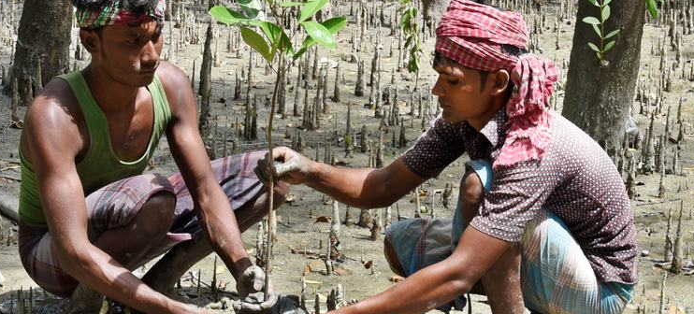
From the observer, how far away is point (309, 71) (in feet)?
28.1

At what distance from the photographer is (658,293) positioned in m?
4.45

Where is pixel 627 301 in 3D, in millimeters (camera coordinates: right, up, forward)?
(930, -480, 3673)

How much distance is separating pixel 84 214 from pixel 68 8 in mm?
4008

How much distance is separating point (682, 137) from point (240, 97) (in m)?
2.96

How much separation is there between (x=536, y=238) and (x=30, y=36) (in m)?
4.65

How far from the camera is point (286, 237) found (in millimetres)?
5009

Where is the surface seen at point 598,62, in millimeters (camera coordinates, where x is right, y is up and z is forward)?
(1443, 546, 6344)

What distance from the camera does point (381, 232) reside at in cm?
506

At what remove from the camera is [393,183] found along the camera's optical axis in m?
3.89

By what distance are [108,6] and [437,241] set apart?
1366 mm

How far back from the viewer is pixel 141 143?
3.73 metres

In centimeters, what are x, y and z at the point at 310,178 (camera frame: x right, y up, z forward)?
(-13, -7, 374)

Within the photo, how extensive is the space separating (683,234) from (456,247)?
7.44 feet

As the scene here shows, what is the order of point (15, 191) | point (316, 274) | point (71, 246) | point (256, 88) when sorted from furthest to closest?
1. point (256, 88)
2. point (15, 191)
3. point (316, 274)
4. point (71, 246)

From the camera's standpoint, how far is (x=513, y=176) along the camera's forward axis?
3.31 metres

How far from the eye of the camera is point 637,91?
8.07 meters

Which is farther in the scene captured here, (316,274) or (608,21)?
(608,21)

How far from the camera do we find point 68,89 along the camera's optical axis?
3476 mm

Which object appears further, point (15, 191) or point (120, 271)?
point (15, 191)

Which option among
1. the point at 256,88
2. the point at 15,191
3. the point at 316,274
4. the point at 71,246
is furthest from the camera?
the point at 256,88

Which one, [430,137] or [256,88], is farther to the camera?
[256,88]

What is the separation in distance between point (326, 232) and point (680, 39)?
6.30 meters
